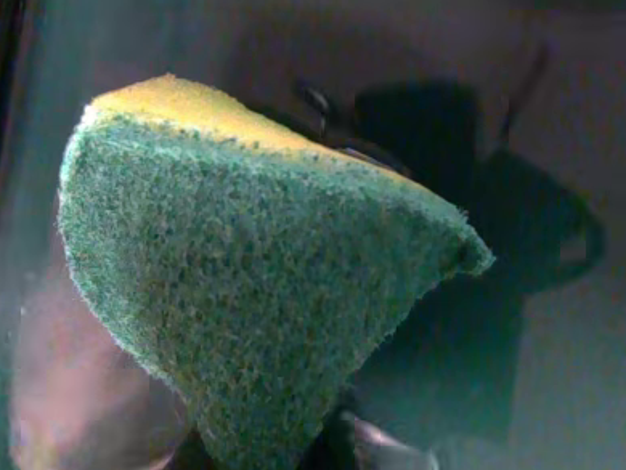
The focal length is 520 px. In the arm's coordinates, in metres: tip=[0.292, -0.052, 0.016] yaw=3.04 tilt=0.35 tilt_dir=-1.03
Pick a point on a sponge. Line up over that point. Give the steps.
Sponge: at (260, 249)
Spot straight below the gripper: (250, 432)
Offset right in the image ≈ 0.006 m
Offset up in the image ≈ 0.038 m
Image right, in the arm's axes = (cos(yaw), sin(yaw)) = (cos(3.04), sin(3.04)) = (-0.995, 0.101)
Image up, in the arm's axes = (-sin(yaw), cos(yaw)) = (-0.101, -0.995)
Move = offset right × image right + offset up × image up = 0.006 × (-0.995, 0.101) + 0.038 × (-0.101, -0.995) = (-0.010, -0.037) m
Goal = tip + move = (0.292, -0.052) + (-0.010, -0.037) = (0.282, -0.089) m
Length of the move = √((-0.010)² + (-0.037)²) = 0.038 m
Lined up already (within 0.02 m)? 0.038 ≥ 0.02, so no
